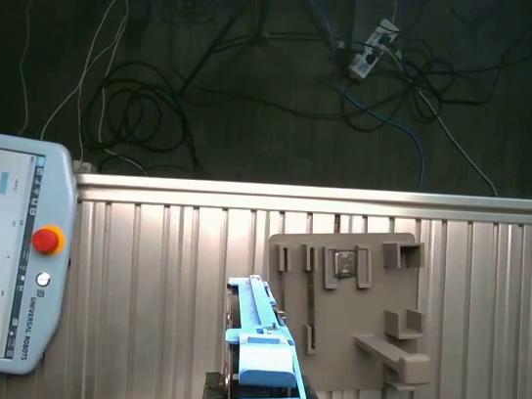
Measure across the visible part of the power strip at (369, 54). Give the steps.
Actual size: about 24.8 cm
Edge pixels: (353, 77), (392, 23)
Size in the image = sqrt((392 - 353)^2 + (77 - 23)^2) = 67 px
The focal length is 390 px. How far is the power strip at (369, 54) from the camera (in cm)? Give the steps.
Depth = focal length * actual size / size in the image = 390 * 24.8 / 67 = 144.4 cm
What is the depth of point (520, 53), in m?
1.432
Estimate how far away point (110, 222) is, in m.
0.525
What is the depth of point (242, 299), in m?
0.167
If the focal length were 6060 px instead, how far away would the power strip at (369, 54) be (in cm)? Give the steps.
Depth = focal length * actual size / size in the image = 6060 * 24.8 / 67 = 2243.1 cm
